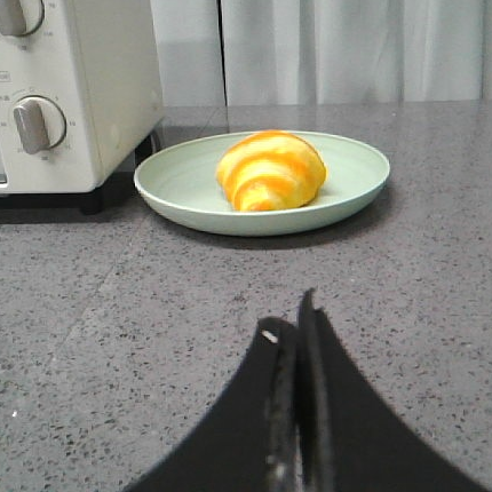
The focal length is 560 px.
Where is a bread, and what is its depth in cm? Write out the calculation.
Pixel: (272, 171)
Edges: (216, 173), (325, 167)
Apparent span = sqrt((325 - 216)^2 + (173 - 167)^2) = 109 px
True span: about 8.2 cm
Depth = focal length * true span / apparent span = 560 * 8.2 / 109 = 42.1 cm
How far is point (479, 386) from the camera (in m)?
0.243
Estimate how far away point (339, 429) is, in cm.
7.3
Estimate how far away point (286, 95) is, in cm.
75.0
